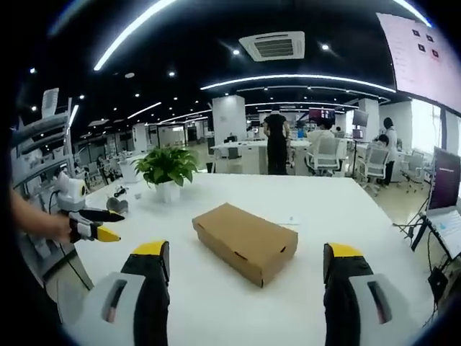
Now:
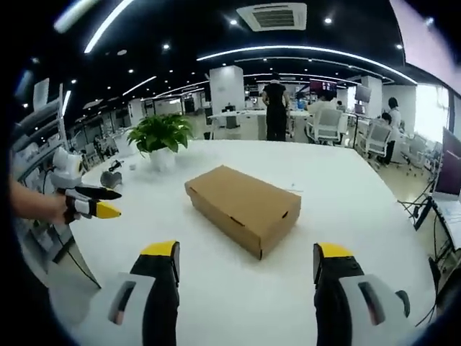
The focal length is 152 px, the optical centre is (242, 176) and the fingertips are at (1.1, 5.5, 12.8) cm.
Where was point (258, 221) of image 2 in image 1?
[259, 255]
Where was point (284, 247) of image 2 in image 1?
[283, 277]
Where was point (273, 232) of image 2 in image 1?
[273, 264]
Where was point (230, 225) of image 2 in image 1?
[233, 258]
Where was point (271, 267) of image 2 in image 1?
[272, 294]
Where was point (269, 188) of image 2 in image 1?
[270, 226]
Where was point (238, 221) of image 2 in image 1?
[242, 255]
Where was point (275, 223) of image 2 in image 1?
[274, 256]
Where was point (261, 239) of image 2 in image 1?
[262, 270]
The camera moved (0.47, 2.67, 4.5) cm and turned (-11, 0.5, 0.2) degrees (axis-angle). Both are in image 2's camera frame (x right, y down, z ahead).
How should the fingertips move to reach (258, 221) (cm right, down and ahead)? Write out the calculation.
In image 1: (259, 255)
Lens distortion: small
Corrected for the turn = (259, 255) rotated by (11, -0.5, -0.2) degrees = (257, 221)
Disparity in x = 257 - 258 = -1 px, too small to triangulate
Depth by eye: about 27.7 cm
Right of the camera: about 3.1 cm
Down from the camera: about 8.6 cm
From the fingertips = (right, down, depth) - fingertips = (3.1, 8.6, 27.7) - (1.1, 5.5, 12.8) = (2.0, 3.1, 14.9) cm
If I closed now, would that point be between the fingertips? no
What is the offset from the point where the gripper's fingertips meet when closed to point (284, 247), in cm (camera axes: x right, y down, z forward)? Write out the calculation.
In image 1: (283, 277)
Lens distortion: too large to triangulate
Depth by eye: about 31.7 cm
Right of the camera: about 9.7 cm
Down from the camera: about 16.5 cm
From the fingertips = (right, down, depth) - fingertips = (9.7, 16.5, 31.7) - (1.1, 5.5, 12.8) = (8.6, 11.0, 18.9) cm
If I closed now, would that point be between the fingertips? no
